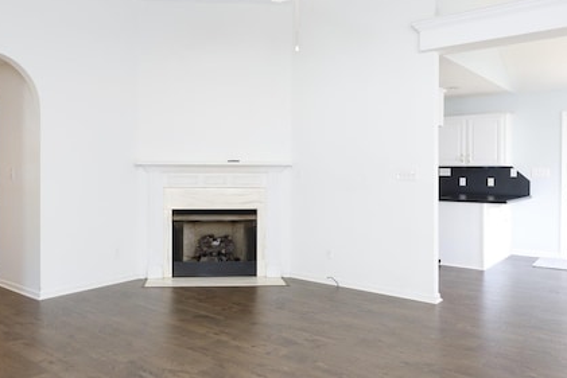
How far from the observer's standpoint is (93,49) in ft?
16.2

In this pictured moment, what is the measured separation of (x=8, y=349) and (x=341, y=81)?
3995 millimetres

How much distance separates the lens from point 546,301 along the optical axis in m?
5.11

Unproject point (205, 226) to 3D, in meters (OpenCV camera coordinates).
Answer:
(-0.95, 0.45, 5.94)

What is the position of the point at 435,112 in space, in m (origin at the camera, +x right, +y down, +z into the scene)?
(1.41, -0.72, 4.83)

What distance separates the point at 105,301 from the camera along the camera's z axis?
455cm

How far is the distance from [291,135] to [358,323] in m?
2.42

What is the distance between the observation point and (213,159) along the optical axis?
18.5 feet

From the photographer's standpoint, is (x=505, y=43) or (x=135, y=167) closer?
(x=505, y=43)

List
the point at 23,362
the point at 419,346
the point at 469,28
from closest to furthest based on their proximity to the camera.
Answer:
the point at 23,362 < the point at 419,346 < the point at 469,28

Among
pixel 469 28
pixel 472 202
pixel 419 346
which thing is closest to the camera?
pixel 419 346

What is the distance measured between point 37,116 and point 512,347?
14.6ft

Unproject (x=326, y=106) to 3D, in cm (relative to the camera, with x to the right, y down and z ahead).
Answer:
(46, -91, 554)

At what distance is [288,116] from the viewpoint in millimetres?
5828

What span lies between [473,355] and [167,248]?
3.31 meters

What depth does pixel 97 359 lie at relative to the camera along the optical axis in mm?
3235

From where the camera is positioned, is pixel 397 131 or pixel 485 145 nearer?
pixel 397 131

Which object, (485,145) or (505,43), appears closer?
(505,43)

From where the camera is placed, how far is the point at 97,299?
15.2 feet

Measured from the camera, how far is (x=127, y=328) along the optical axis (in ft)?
12.7

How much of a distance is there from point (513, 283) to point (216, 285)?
130 inches

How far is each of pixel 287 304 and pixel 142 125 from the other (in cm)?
253

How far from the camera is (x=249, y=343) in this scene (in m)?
3.65
